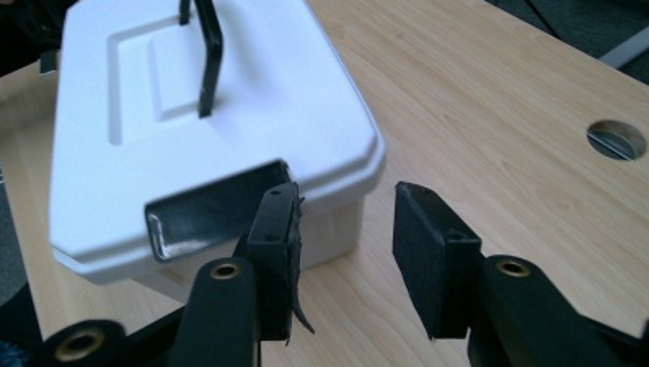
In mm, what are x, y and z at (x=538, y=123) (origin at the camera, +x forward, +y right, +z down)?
(357, 214, -60)

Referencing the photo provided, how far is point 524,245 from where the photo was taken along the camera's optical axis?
0.965ft

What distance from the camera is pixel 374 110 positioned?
38.3 cm

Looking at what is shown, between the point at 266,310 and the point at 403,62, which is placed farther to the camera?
the point at 403,62

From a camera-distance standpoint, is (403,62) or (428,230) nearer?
(428,230)

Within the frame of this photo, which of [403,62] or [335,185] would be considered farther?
[403,62]

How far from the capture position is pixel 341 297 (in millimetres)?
283

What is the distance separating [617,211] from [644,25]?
159.9cm

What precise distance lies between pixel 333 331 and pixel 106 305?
0.19 m

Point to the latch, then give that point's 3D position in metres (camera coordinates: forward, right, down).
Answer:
(209, 212), at (0.160, -0.052, 0.013)

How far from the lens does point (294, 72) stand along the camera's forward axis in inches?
8.22

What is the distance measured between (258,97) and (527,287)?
0.17 m

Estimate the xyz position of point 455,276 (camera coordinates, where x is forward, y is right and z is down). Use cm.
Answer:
(7.2, 2.7, 1.9)

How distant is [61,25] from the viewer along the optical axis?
330mm

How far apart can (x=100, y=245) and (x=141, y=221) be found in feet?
0.07

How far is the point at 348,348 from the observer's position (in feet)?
0.86

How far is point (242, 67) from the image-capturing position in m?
0.22

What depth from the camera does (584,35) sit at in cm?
139.6
